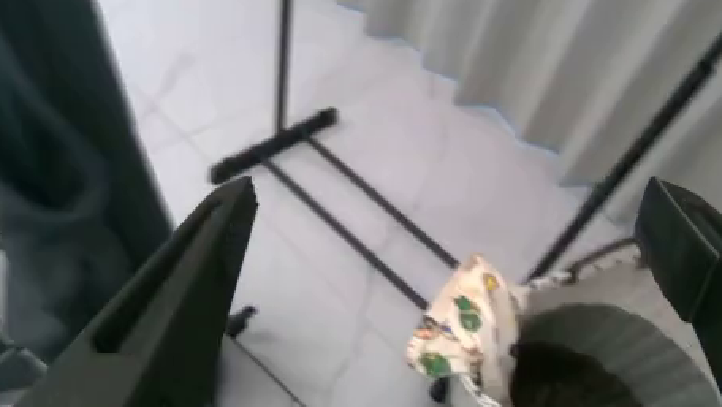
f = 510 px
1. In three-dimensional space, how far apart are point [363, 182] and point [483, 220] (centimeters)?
Best guess: 33.2 centimeters.
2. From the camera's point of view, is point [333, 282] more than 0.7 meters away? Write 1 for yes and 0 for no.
1
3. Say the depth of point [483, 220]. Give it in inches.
About 52.8 inches.
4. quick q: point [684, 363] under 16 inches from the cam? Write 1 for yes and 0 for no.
0
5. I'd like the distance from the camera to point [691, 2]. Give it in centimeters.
Point [691, 2] sits about 102.9 centimeters away.
